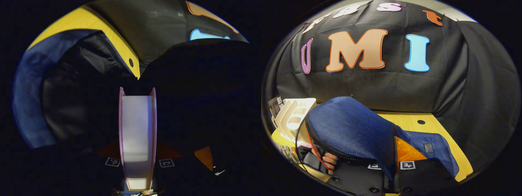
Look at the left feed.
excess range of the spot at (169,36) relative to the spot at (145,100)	19.9 cm.
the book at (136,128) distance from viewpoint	7.3 cm.
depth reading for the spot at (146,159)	6.2 cm.
